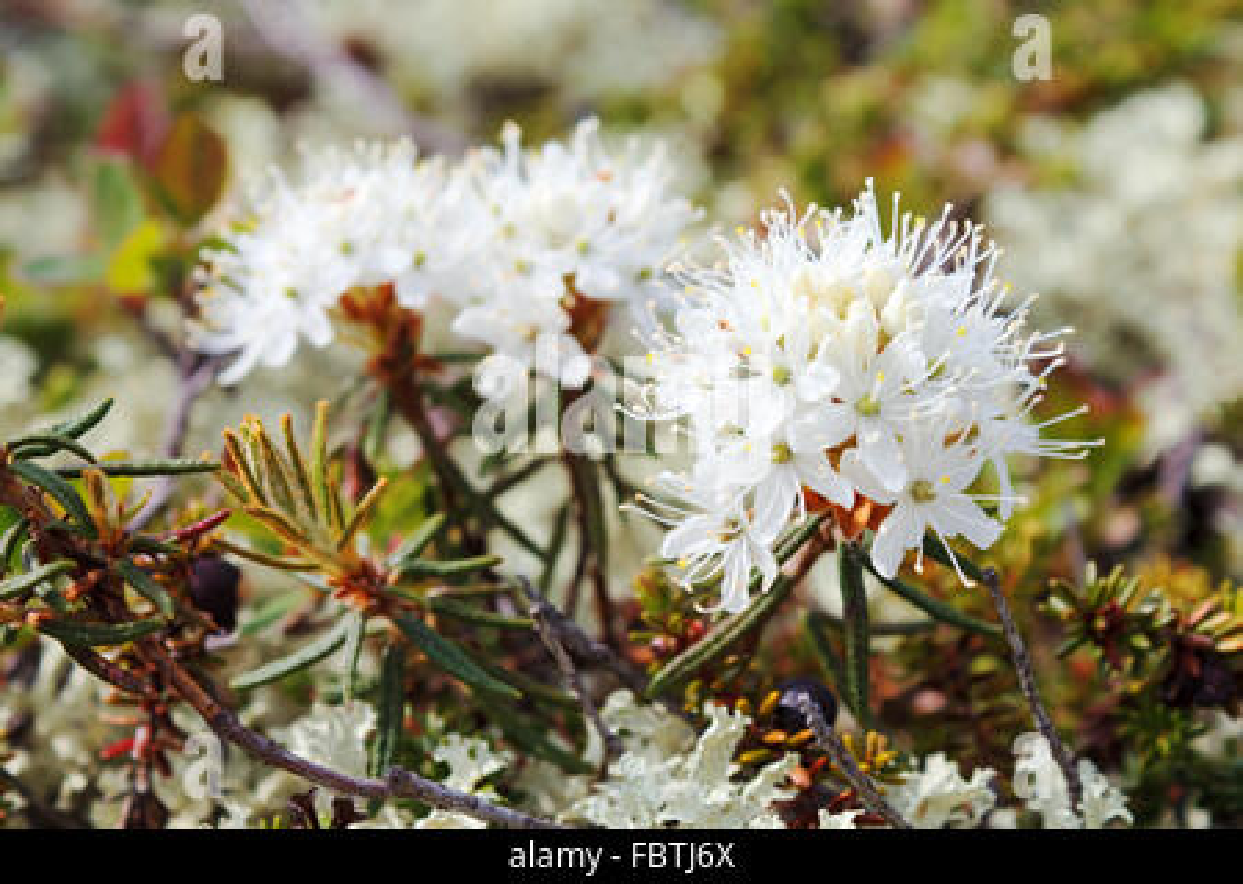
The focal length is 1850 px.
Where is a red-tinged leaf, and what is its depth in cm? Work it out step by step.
Pixel: (191, 167)
Edge pixels: (189, 222), (191, 114)
Apparent size = sqrt((191 - 189)^2 + (222 - 114)^2) = 108 px
True size: about 1.1 cm
Depth = focal length * true size / apparent size = 1850 * 1.1 / 108 = 18.8 cm
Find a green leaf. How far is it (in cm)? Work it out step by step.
Pixel: (738, 620)
Edge pixels: (658, 694), (821, 517)
Apparent size = sqrt((821 - 658)^2 + (694 - 517)^2) = 241 px
True size: about 1.8 cm
Depth = focal length * true size / apparent size = 1850 * 1.8 / 241 = 13.8 cm
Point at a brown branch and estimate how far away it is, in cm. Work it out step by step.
Pixel: (1034, 689)
Edge pixels: (984, 570), (1078, 805)
Apparent size = sqrt((1078 - 984)^2 + (805 - 570)^2) = 253 px
True size: about 1.8 cm
Depth = focal length * true size / apparent size = 1850 * 1.8 / 253 = 13.2 cm
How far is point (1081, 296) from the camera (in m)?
0.23
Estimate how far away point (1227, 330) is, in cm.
21.4
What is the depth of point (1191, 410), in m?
0.21
